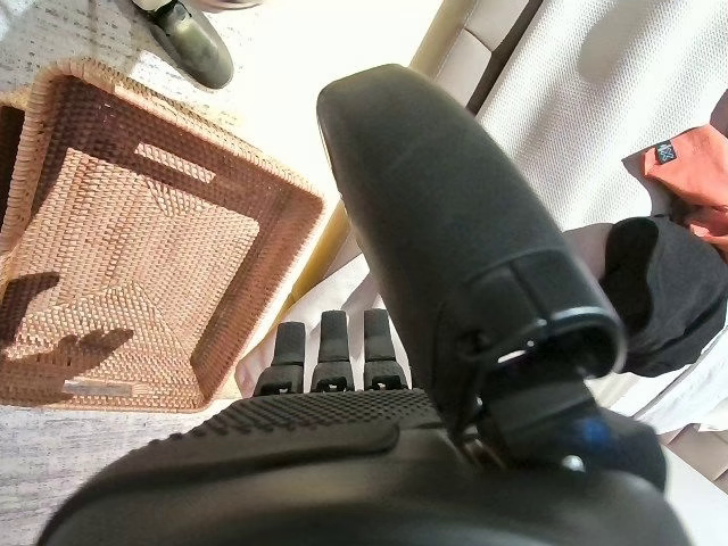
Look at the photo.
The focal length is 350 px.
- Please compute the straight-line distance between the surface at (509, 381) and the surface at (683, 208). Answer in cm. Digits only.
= 54.5
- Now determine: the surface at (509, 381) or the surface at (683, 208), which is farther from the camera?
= surface at (683, 208)
